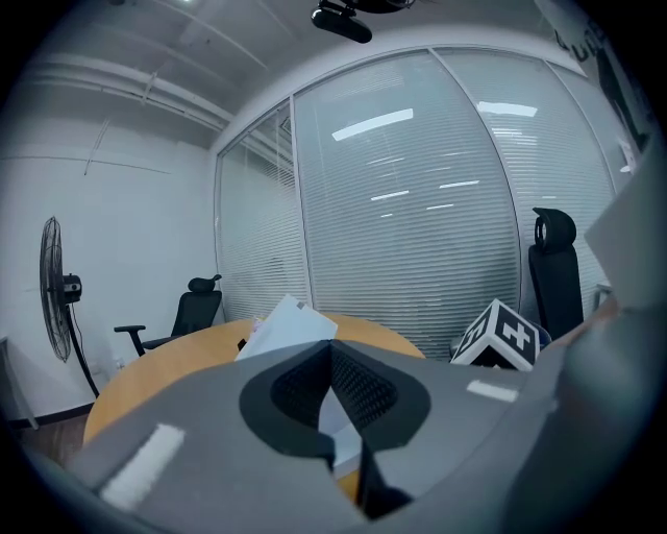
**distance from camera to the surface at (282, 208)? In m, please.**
0.978 m, roughly.

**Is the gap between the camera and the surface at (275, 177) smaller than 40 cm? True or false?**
False

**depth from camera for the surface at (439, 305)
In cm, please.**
I'd say 62.6 cm.

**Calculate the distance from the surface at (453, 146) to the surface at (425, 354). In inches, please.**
Roughly 40.7 in in a straight line.

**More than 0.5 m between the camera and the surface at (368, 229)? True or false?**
True

